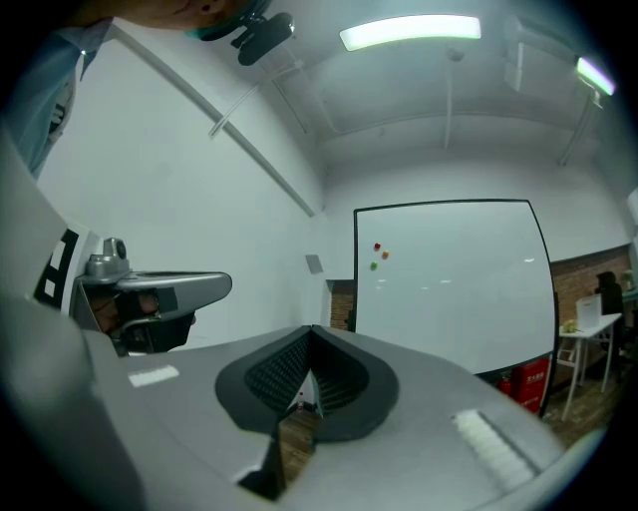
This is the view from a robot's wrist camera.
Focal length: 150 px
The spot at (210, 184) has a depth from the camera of 0.71 metres.
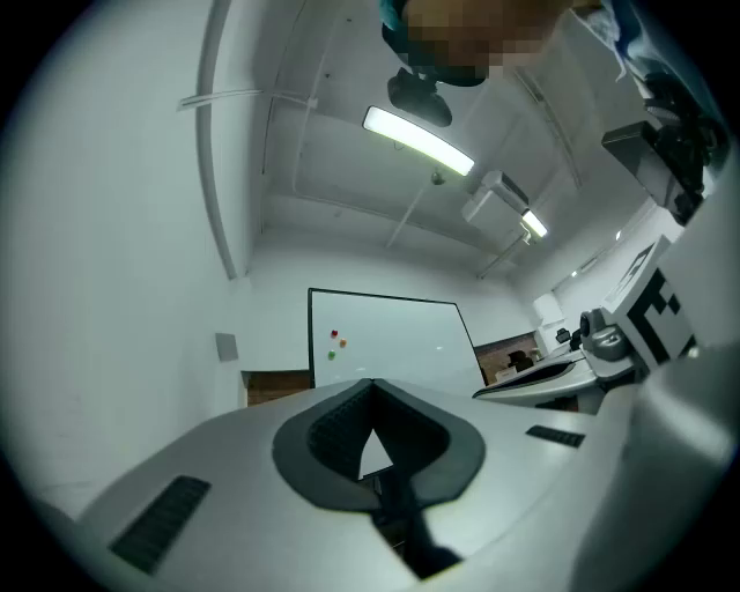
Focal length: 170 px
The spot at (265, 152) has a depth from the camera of 1.22 metres.
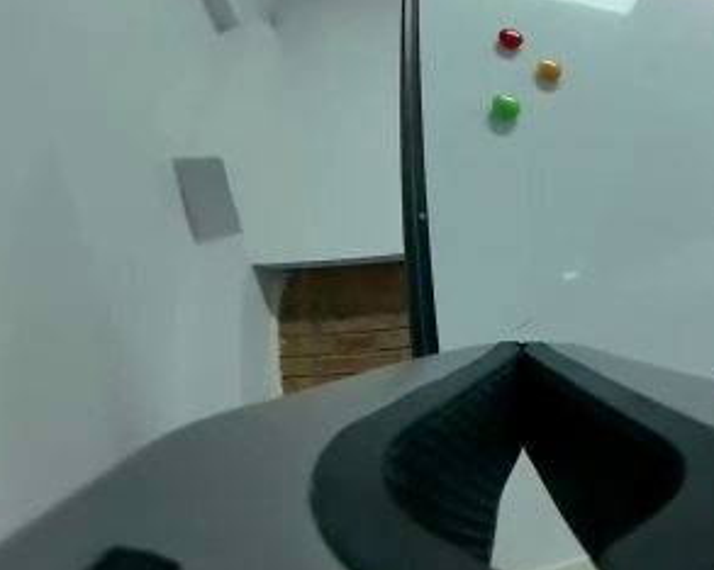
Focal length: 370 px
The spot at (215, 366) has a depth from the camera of 1.03 metres.
